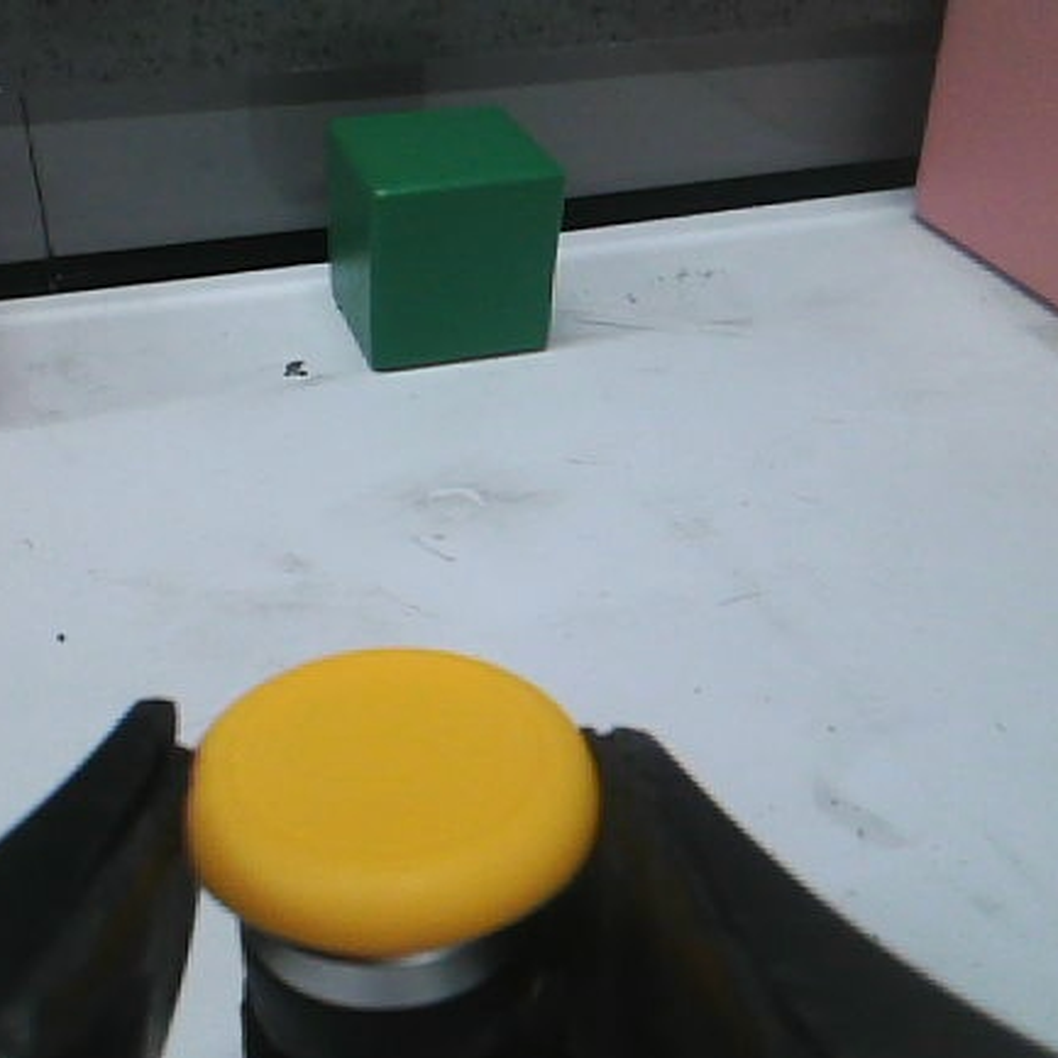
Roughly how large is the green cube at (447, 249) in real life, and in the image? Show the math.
Actual size ≈ 6.5 cm
Opposite edges: (443, 111), (451, 360)
Size in the image = √((451 − 443)² + (360 − 111)²) = 249 px
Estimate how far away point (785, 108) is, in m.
0.371
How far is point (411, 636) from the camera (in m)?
0.231
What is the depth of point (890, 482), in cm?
27.3
